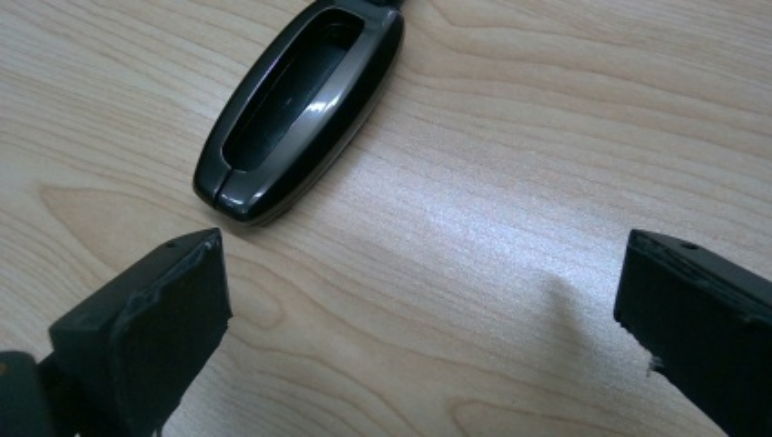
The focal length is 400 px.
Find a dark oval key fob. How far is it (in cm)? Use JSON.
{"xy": [299, 106], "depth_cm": 12.6}
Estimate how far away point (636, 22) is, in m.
0.14
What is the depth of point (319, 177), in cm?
12.5
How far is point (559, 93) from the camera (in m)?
0.13
